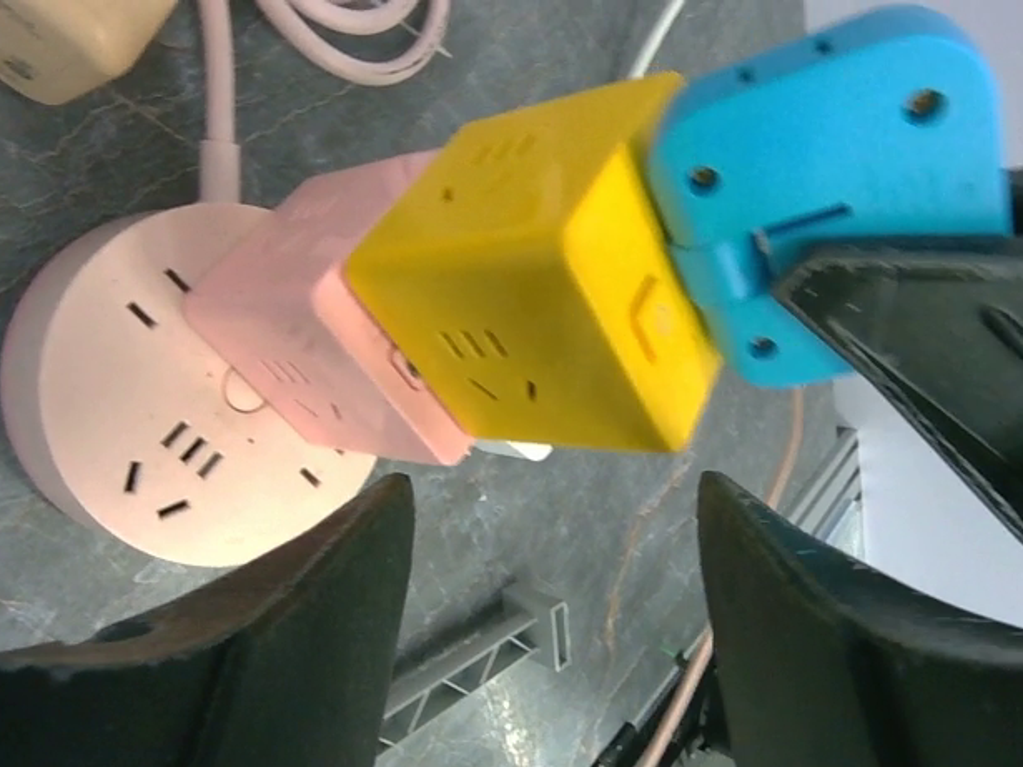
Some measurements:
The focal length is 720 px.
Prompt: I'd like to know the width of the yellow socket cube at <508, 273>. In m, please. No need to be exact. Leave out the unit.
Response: 0.06

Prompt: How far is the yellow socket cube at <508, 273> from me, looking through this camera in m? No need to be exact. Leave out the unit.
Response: 0.12

